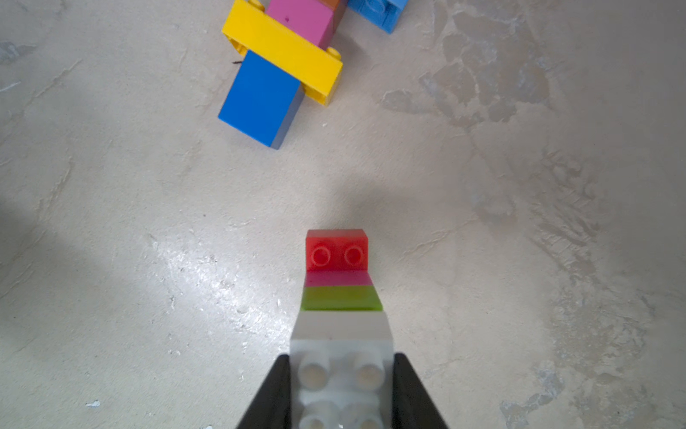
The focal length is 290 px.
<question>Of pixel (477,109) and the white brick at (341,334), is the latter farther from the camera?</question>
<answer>no</answer>
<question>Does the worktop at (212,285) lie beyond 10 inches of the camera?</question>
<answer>no</answer>
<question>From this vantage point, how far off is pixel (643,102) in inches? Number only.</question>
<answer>8</answer>
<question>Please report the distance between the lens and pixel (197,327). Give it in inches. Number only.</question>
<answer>8</answer>
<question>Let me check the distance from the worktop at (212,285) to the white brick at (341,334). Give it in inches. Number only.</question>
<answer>6</answer>
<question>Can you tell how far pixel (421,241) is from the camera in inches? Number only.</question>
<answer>8</answer>
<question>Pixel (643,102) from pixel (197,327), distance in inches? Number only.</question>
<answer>14</answer>
